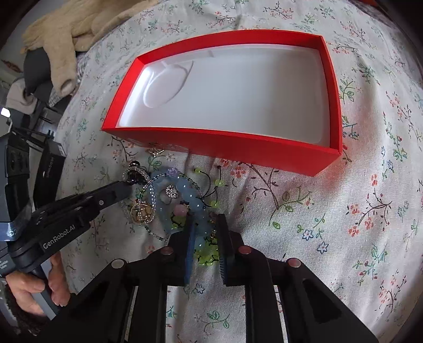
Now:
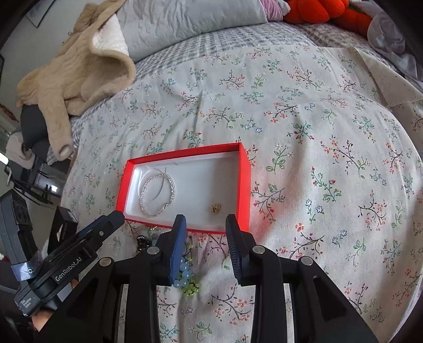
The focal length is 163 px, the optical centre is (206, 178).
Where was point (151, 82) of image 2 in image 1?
[177, 3]
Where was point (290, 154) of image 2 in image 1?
[358, 89]
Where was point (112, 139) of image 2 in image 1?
[121, 59]
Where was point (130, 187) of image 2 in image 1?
[133, 92]
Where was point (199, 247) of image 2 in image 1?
[232, 186]
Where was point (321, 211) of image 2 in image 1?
[392, 168]
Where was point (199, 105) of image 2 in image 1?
[238, 23]
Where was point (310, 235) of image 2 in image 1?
[380, 196]
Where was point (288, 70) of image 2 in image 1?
[342, 21]
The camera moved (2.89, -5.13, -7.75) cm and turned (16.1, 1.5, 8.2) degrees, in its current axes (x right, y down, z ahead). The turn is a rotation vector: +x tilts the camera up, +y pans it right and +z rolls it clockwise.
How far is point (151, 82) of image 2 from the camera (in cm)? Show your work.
Match in image 1: (177, 3)
Lens distortion: too large to triangulate
Estimated depth ~ 37.3 cm
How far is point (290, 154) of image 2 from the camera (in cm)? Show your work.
Match in image 1: (358, 89)
Lens distortion: too large to triangulate
Estimated depth ~ 19.6 cm
